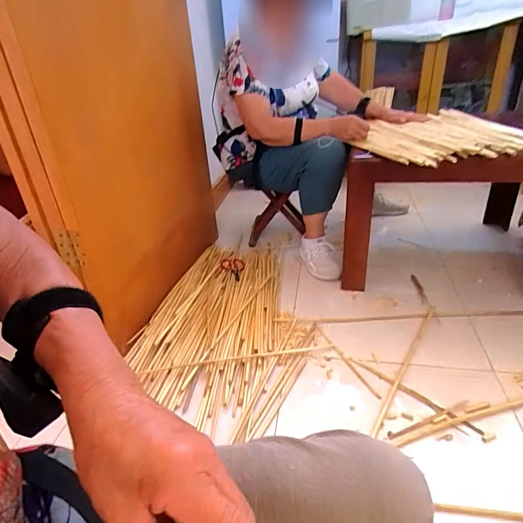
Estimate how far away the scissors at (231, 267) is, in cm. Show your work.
Edge pixels: (220, 261), (243, 271)
True size across the view: about 9.9 cm
Apparent size = sqrt((243 - 220)^2 + (271 - 261)^2) = 25 px
Focal length: about 370 px
Depth = focal length * true size / apparent size = 370 * 9.9 / 25 = 146.5 cm
